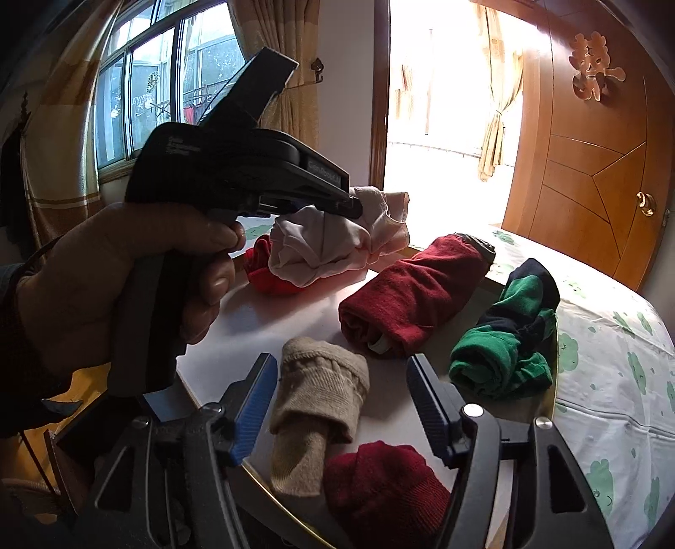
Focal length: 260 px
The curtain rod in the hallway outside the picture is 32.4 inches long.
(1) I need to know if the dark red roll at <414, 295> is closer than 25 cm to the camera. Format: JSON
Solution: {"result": true}
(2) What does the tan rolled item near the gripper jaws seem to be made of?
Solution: It seems to be made of soft knitted fabric.
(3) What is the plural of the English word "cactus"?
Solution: The plural of "cactus" is "cacti" or "cactuses".
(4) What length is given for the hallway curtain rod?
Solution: 32.4 inches
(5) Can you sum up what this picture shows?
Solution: A hand holds a black device over a shallow tray of rolled-up clothing on a table, with gripper jaws in front and a bright window and open door behind.
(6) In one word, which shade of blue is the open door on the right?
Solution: Brown
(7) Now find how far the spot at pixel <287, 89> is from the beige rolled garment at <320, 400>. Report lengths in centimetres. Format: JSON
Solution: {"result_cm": 121.4}
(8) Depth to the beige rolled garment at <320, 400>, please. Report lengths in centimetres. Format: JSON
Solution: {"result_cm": 10.6}
